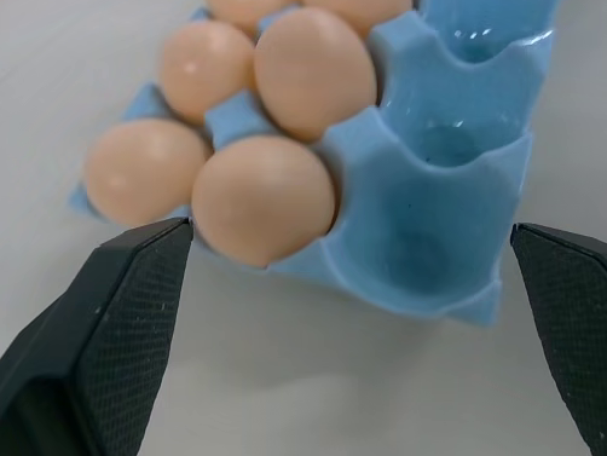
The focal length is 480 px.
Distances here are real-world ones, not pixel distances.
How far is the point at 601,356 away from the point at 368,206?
0.073 meters

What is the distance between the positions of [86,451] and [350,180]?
9.1 centimetres

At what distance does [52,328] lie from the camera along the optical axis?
63mm

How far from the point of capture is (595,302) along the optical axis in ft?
0.238

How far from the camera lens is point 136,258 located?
0.075 m

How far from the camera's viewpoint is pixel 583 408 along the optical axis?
0.250 feet

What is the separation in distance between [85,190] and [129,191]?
0.017 metres

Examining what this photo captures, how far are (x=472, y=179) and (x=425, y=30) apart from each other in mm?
59

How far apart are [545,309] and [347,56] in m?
0.097

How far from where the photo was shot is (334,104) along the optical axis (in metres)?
0.148

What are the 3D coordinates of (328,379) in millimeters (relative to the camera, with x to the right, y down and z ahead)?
(7, 43, 138)

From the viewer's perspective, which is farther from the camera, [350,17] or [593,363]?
[350,17]

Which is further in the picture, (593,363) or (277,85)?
(277,85)

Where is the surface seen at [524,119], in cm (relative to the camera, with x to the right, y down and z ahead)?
(7.0, -3.5, 14.7)

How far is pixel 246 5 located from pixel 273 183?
10.0cm

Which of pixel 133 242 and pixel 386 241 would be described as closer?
pixel 133 242

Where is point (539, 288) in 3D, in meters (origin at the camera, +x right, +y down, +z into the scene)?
(0.046, 0.012, 0.092)

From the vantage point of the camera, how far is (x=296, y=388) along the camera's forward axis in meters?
0.137

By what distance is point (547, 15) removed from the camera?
0.165m

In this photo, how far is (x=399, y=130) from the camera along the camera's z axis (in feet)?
0.513

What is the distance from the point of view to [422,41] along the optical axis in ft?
0.508
